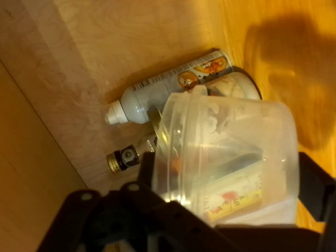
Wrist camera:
<question>Farther one, the pale round container at 238,86 or the bottle at 124,157?
[A] the bottle [B] the pale round container</question>
<answer>A</answer>
<question>The nearby can at 154,101 and the yellow-and-white label at 234,203: which is further from the camera?
[A] the nearby can [B] the yellow-and-white label</question>
<answer>A</answer>
<question>Where along the depth axis is the spot at pixel 72,9, counting from the camera?
[A] 35 centimetres [B] 18 centimetres</question>
<answer>A</answer>
<question>How far does the camera sit from the spot at pixel 55,114?
[A] 41 centimetres [B] 4 centimetres [C] 9 centimetres [D] 19 centimetres</question>
<answer>A</answer>
